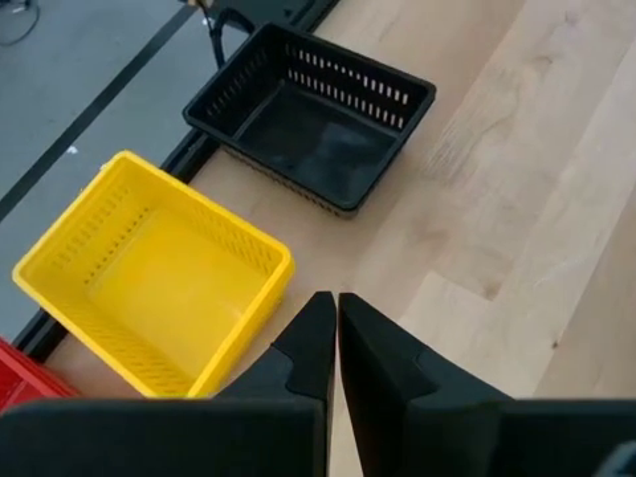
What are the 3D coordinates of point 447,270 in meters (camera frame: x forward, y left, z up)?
(0.308, -0.091, -0.023)

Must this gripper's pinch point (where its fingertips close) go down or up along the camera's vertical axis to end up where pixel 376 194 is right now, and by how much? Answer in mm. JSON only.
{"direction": "up", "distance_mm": 55}

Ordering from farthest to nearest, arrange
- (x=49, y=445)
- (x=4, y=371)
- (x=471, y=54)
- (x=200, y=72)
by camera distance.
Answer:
(x=200, y=72)
(x=471, y=54)
(x=4, y=371)
(x=49, y=445)

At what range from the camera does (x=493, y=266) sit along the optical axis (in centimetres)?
30.5

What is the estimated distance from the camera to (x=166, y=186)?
295 mm

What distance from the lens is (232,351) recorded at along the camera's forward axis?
24.7 cm

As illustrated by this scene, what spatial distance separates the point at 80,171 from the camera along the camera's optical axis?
4.694 ft

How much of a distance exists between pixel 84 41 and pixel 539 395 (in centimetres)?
199.8

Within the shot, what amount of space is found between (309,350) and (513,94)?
1.171ft

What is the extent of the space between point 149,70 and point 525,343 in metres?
1.66

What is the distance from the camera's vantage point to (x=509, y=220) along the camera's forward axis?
0.32 metres

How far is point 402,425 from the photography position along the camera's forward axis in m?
0.06

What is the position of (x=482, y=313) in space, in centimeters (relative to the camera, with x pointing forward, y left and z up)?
(29.3, -11.1, -5.0)

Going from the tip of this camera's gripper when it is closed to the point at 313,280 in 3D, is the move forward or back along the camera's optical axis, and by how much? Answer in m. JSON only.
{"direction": "forward", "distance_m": 0.206}

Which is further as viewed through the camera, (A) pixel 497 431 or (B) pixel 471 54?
(B) pixel 471 54

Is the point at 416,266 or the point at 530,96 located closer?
the point at 416,266

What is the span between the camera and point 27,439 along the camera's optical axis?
34 mm

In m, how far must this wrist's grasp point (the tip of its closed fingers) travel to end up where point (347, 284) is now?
0.20

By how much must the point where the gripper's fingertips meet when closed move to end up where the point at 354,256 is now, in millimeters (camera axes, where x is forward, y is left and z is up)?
(210, -22, 7)

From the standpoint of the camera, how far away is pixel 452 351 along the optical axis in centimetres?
28.6

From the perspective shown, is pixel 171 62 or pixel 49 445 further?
pixel 171 62

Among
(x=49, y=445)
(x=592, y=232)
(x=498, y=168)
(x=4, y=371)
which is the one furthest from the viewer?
(x=498, y=168)

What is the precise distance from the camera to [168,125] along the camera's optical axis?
1458mm

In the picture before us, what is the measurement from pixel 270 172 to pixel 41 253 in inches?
6.41

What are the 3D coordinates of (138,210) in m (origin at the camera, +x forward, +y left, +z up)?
(0.327, 0.140, 0.022)

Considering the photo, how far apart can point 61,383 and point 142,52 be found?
5.415 feet

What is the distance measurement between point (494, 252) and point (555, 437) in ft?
0.96
